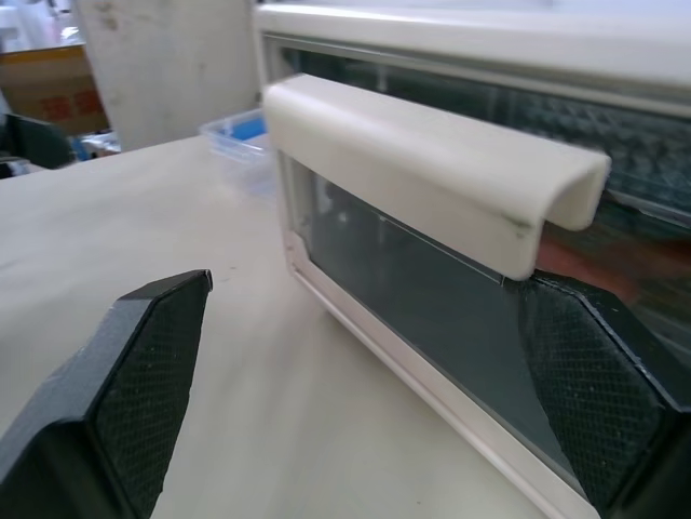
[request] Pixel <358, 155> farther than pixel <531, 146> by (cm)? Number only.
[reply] 4
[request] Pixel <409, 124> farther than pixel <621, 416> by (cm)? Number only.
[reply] 6
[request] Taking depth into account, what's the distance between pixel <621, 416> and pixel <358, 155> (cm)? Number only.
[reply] 10
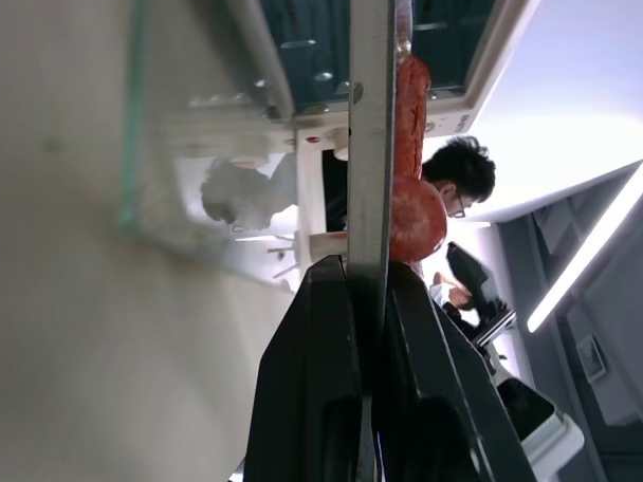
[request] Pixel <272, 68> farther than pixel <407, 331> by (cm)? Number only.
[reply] 20
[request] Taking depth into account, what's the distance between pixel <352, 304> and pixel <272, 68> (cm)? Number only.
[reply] 23
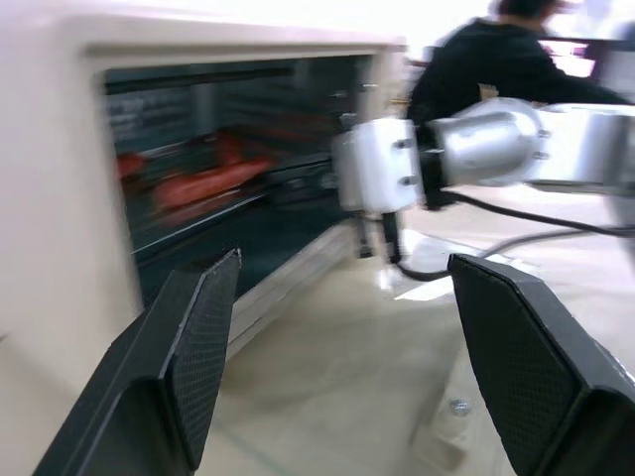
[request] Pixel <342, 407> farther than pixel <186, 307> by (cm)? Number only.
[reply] 16
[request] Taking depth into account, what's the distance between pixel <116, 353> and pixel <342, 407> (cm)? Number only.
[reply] 19
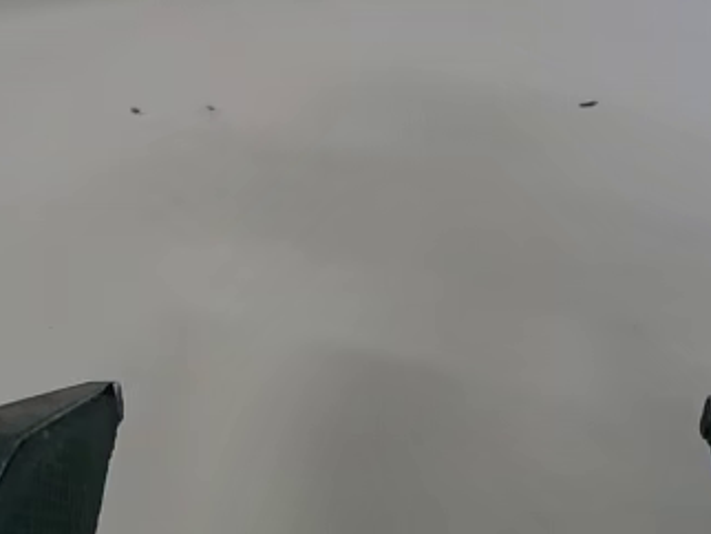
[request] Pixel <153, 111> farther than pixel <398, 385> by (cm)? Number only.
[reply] 7
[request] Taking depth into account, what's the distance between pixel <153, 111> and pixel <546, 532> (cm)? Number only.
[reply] 15
